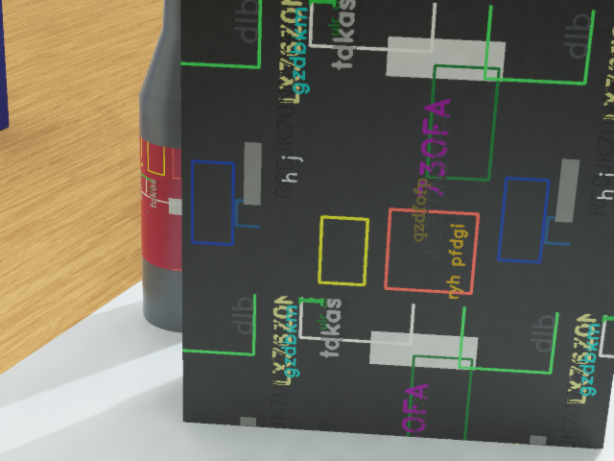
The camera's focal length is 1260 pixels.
Okay, the surface at (121, 410) versus the surface at (542, 84): which one's closer to the camera?
Options: the surface at (542, 84) | the surface at (121, 410)
the surface at (542, 84)
In this picture, how far from the camera is the surface at (351, 54)?
Options: 13.1 centimetres | 57.4 centimetres | 120.4 centimetres | 27.4 centimetres
57.4 centimetres
Please identify which of the surface at (256, 74) and the surface at (10, 340) is nearest the camera.
Options: the surface at (256, 74) | the surface at (10, 340)
the surface at (256, 74)
Need depth of the surface at (99, 147) from the camera.
Options: 1257.2 centimetres | 327.5 centimetres | 641.6 centimetres
327.5 centimetres
